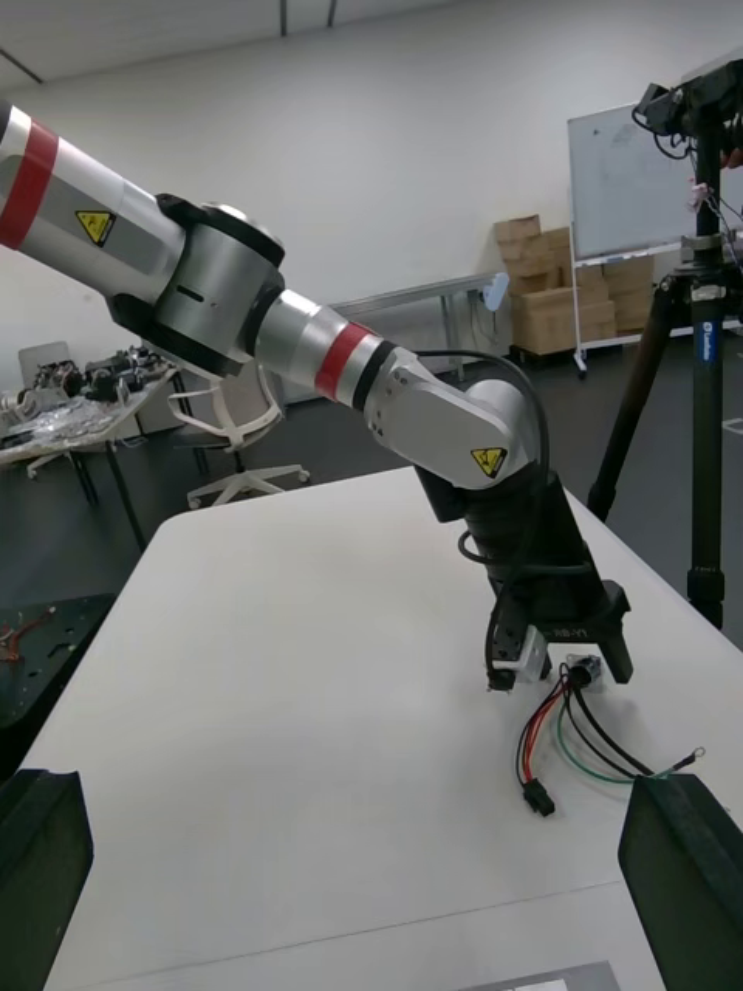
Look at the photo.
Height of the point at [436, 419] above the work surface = 0.274 m
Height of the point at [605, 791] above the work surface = 0.000 m
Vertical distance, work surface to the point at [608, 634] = 0.074 m
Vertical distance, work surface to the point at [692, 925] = 0.308 m
